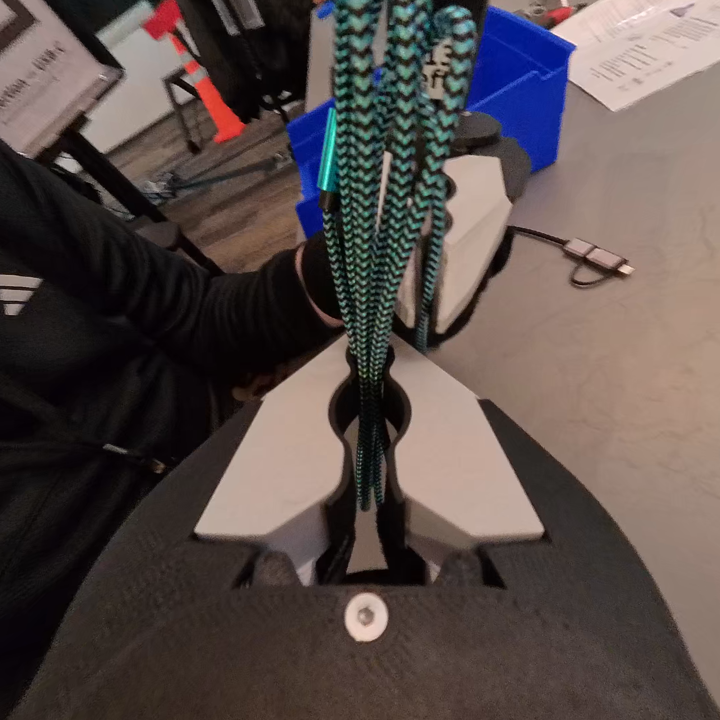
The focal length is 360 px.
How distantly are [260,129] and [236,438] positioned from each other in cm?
359.3

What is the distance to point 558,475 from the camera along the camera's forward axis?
0.07m

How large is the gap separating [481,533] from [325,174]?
87 mm

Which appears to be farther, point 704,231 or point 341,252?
point 704,231

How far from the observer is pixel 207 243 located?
7.636ft

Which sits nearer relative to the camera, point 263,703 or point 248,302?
point 263,703

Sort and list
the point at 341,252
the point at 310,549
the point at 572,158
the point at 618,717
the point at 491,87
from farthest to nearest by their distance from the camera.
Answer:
the point at 491,87
the point at 572,158
the point at 341,252
the point at 310,549
the point at 618,717

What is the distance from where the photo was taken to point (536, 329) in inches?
11.75

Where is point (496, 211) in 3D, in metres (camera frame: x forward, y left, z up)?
(0.127, -0.048, 0.052)

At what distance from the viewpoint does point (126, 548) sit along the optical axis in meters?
0.06

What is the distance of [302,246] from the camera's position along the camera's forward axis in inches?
12.57

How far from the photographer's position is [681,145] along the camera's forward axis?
333mm

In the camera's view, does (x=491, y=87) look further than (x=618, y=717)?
Yes

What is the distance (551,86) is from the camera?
32.5 cm

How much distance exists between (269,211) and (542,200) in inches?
82.57

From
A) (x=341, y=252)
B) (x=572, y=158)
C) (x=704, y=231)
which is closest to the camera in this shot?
(x=341, y=252)

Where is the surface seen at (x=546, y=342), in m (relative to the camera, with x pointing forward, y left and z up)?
(0.289, -0.151, 0.014)

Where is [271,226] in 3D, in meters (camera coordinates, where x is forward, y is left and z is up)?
(2.095, 0.501, 0.758)

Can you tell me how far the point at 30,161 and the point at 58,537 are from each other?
32.0 cm

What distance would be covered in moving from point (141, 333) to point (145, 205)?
49.6cm

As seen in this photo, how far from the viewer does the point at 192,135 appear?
146.30 inches

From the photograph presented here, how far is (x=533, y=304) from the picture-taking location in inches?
12.26

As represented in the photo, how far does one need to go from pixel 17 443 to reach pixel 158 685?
299mm
